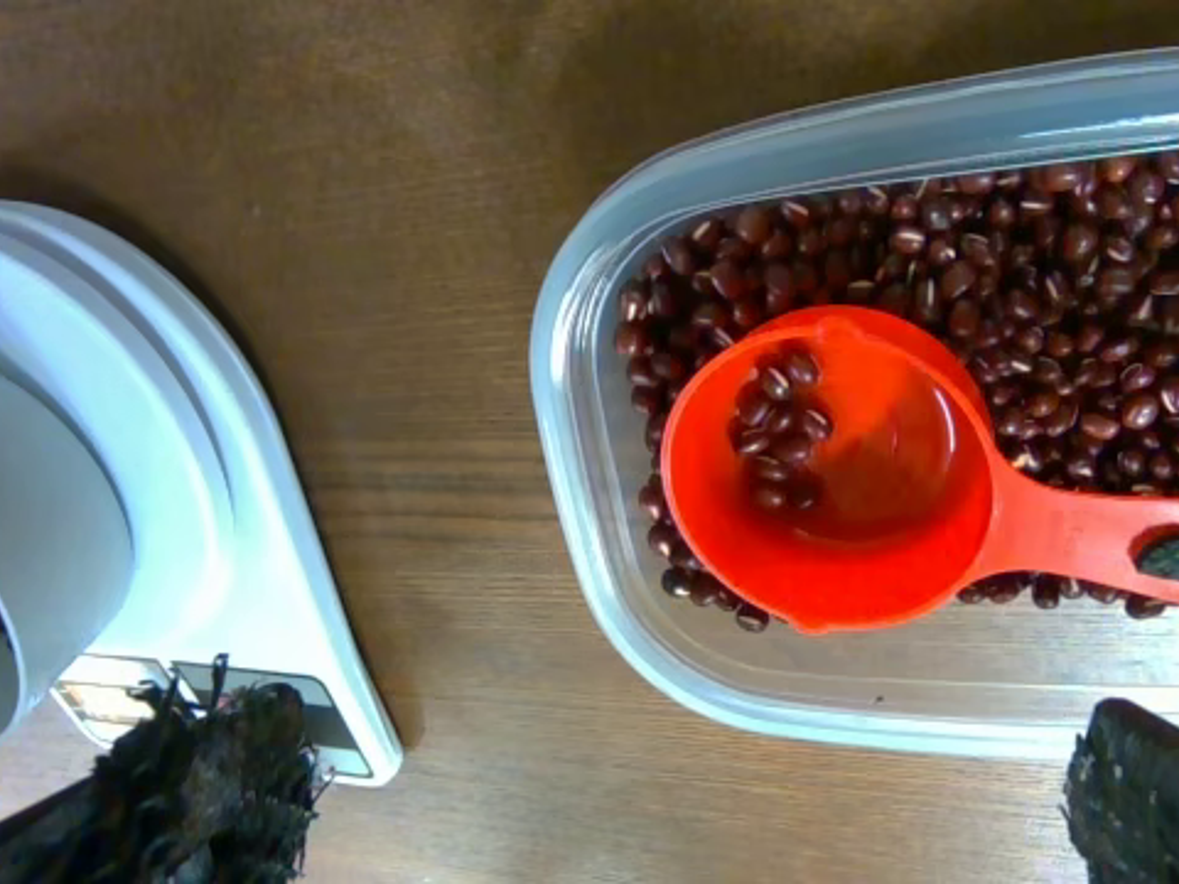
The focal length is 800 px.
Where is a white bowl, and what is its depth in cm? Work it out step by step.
Pixel: (18, 492)
Edge pixels: (28, 394), (28, 710)
Span in the image = 710 - 394 = 316 px
Real span ≈ 8.6 cm
Distance from the camera = focal length * real span / span in the image = 800 * 8.6 / 316 = 21.8 cm
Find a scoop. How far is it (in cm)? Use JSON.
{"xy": [932, 519], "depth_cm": 14.9}
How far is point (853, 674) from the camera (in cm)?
16.5
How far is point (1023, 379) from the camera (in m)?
0.164
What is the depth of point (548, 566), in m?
0.259
